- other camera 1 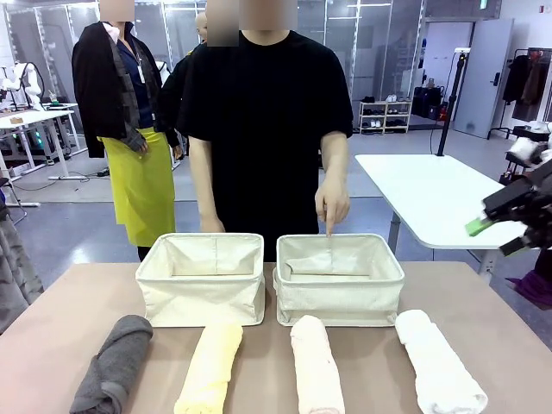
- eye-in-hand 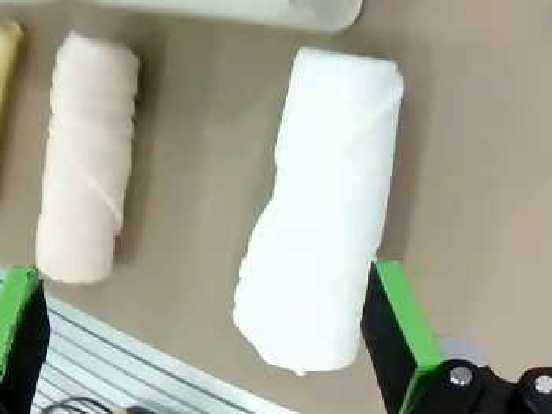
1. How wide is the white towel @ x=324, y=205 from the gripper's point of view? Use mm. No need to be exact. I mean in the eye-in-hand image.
77 mm
